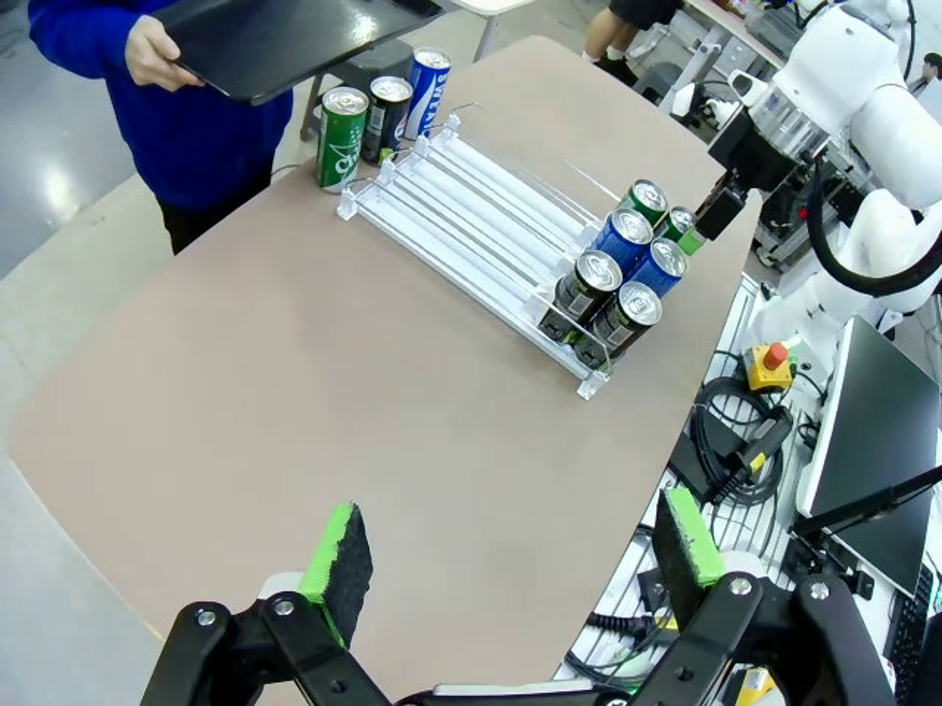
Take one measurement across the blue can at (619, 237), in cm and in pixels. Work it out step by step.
Actual size ≈ 5.1 cm
Opposite edges: (603, 226), (642, 252)
Size in the image = sqrt((642 - 603)^2 + (252 - 226)^2) = 47 px
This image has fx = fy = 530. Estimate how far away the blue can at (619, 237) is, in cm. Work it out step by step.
Distance = focal length * actual size / size in the image = 530 * 5.1 / 47 = 57.5 cm
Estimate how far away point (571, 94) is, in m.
0.902
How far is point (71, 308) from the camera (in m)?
1.308
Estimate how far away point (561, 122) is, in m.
0.842
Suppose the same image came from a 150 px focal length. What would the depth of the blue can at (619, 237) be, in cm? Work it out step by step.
Distance = focal length * actual size / size in the image = 150 * 5.1 / 47 = 16.3 cm
